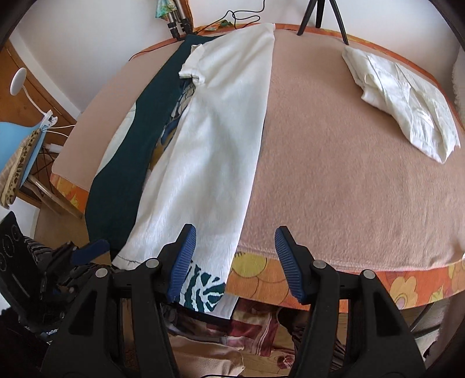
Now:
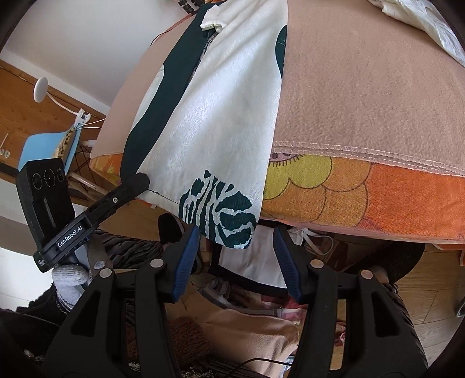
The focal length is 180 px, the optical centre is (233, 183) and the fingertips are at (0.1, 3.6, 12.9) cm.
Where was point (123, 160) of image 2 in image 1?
[88, 202]
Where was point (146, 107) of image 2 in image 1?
[114, 152]
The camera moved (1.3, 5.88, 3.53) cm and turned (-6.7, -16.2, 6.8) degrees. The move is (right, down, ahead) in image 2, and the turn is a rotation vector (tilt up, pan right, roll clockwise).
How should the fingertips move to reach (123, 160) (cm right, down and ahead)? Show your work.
In image 1: (88, 202)
Lens distortion: too large to triangulate
Depth by eye ≈ 23.8 cm
Right of the camera ≈ -17.1 cm
Down from the camera ≈ -3.6 cm
Offset = (right, down, depth) − fingertips = (-17.1, -3.6, 23.8) − (0.1, 3.6, 12.9) = (-17.2, -7.2, 10.9) cm
Is that point where the fingertips would close? no
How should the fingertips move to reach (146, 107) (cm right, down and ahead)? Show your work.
In image 1: (114, 152)
Lens distortion: too large to triangulate
Depth by eye ≈ 24.3 cm
Right of the camera ≈ -13.9 cm
Down from the camera ≈ -12.1 cm
Offset = (right, down, depth) − fingertips = (-13.9, -12.1, 24.3) − (0.1, 3.6, 12.9) = (-14.0, -15.7, 11.4) cm
Is that point where the fingertips would close? no
